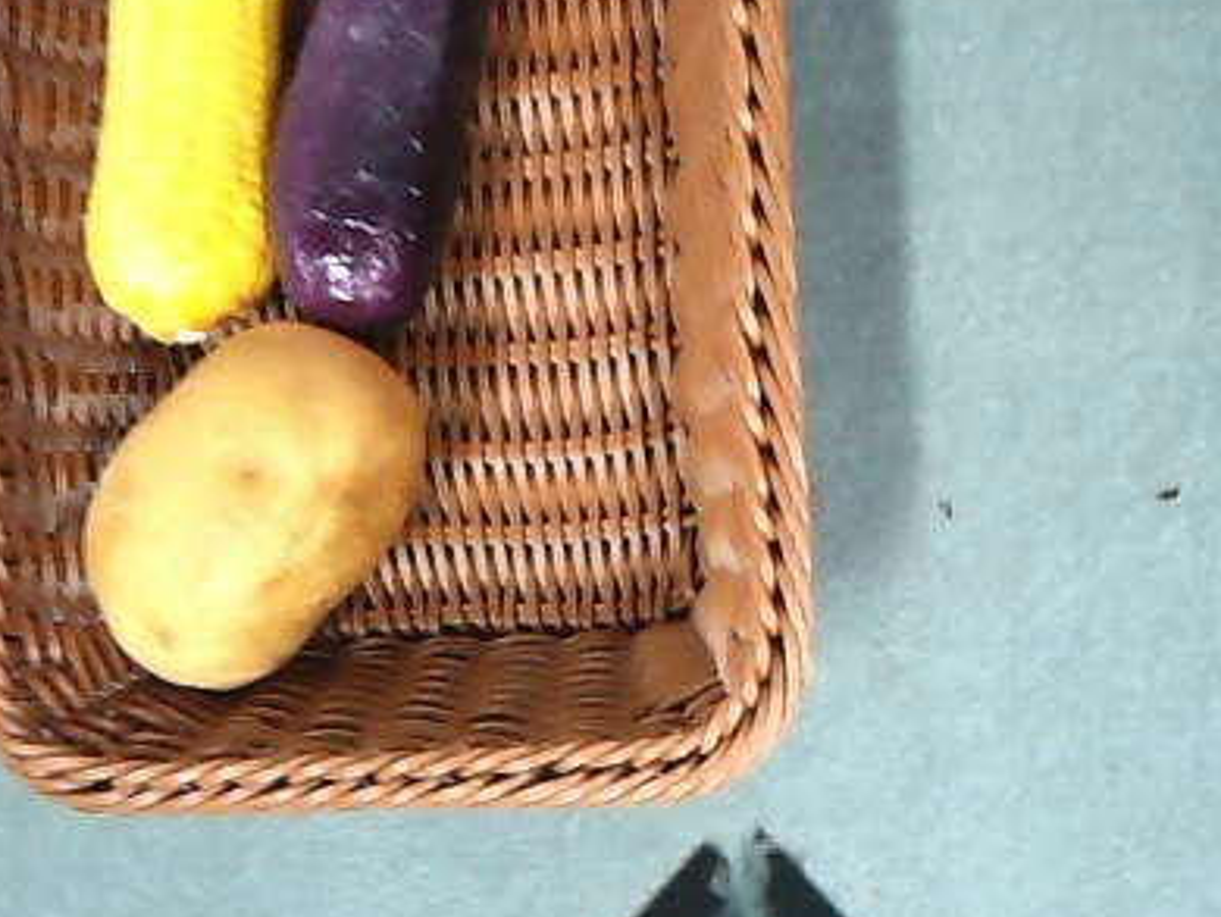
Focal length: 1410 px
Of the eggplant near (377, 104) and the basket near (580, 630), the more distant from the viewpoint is the basket.
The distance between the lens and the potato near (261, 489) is 30.0 centimetres.
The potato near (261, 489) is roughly 5.6 centimetres across.
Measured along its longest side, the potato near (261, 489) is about 8.6 centimetres.
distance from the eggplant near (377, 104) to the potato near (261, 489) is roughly 8.9 centimetres
